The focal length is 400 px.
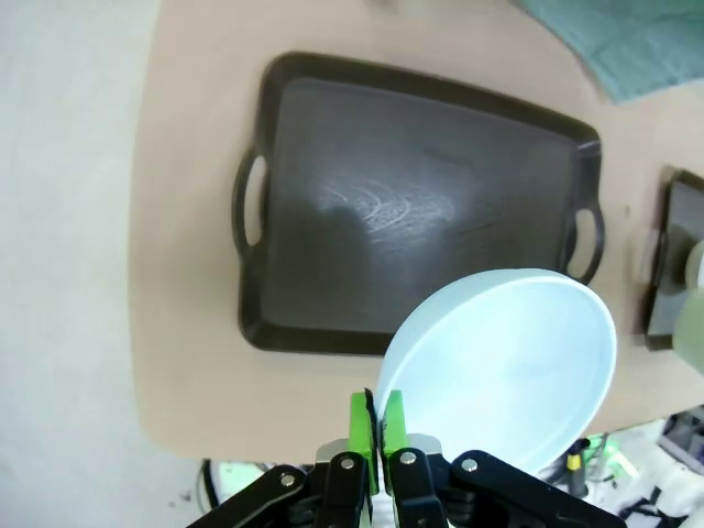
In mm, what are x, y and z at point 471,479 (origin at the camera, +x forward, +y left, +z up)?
(90, -32, -53)

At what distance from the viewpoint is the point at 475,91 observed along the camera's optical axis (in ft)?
1.331

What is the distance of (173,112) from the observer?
33.1cm

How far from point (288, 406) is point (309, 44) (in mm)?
389

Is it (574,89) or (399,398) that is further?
(574,89)

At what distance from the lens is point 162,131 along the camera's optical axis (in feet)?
1.091

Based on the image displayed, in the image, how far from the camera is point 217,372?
40.2 centimetres

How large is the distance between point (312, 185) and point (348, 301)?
12.6 cm

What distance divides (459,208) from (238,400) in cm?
32.5

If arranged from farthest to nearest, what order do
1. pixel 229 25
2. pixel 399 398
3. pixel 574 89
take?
pixel 574 89 → pixel 229 25 → pixel 399 398

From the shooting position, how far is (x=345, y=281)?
1.354 feet

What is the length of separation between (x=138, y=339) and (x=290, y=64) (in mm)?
315

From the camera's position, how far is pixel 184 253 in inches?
14.34

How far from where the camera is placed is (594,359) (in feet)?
0.512

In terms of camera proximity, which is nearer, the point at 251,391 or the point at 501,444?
the point at 501,444

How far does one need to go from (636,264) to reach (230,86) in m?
0.648

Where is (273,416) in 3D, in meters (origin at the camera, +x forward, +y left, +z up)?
(0.432, 0.084, -0.165)

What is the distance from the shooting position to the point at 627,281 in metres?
0.544

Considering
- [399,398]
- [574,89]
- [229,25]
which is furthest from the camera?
[574,89]

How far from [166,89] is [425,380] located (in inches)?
13.41

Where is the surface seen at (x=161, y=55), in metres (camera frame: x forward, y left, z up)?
(0.314, 0.177, 0.207)

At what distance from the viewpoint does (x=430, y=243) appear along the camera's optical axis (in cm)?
42.8
